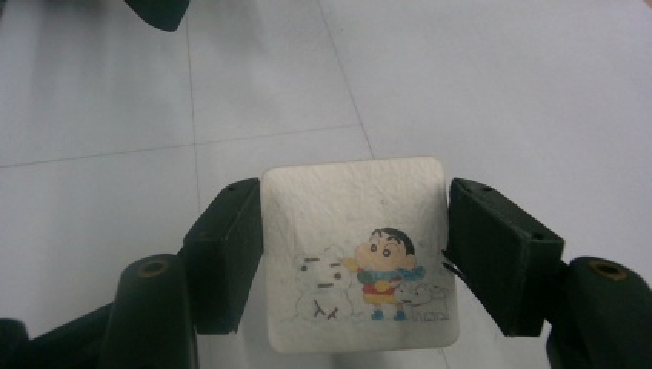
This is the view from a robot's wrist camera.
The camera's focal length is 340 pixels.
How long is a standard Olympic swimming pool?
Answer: A standard Olympic swimming pool is 50 metres long.
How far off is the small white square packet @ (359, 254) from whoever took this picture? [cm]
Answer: about 8.6 cm
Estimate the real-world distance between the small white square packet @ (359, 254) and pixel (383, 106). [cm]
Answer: about 13.5 cm
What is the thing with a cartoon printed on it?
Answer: It is a flat, square item with rounded corners, held between the gripper's jaws.
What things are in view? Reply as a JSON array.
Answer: ["gripper jaws", "square item with a picture", "surface with thin lines"]
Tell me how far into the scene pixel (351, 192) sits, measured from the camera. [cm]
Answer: about 9.0 cm
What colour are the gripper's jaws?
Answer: The gripper's jaws are black.
